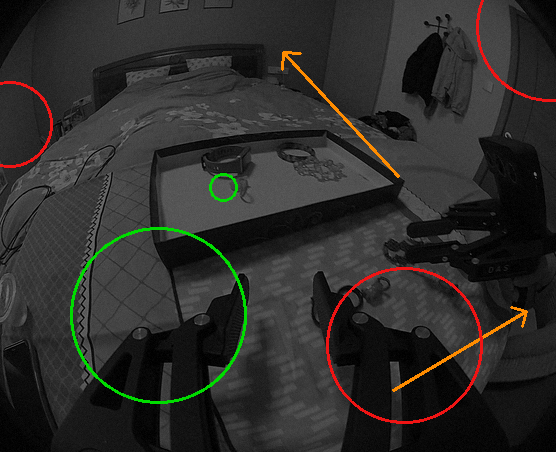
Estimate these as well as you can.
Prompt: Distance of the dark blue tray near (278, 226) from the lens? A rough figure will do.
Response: Approximately 19 cm

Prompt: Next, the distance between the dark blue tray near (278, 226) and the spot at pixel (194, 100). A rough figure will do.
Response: Approximately 96 cm

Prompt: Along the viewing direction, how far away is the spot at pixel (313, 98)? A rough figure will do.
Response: Approximately 241 cm

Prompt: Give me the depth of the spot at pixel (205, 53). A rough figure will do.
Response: Approximately 149 cm

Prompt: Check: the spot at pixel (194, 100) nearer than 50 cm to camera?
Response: No

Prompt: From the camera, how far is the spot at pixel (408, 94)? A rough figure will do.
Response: Approximately 136 cm

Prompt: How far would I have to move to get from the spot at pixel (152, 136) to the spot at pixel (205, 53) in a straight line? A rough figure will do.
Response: Approximately 179 cm

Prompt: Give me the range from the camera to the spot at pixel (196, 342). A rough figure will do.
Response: Approximately 6 cm

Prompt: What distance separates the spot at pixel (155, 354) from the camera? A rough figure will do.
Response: Approximately 6 cm

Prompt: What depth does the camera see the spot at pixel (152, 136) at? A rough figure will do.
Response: Approximately 46 cm

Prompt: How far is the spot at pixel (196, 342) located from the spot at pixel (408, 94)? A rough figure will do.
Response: Approximately 209 cm

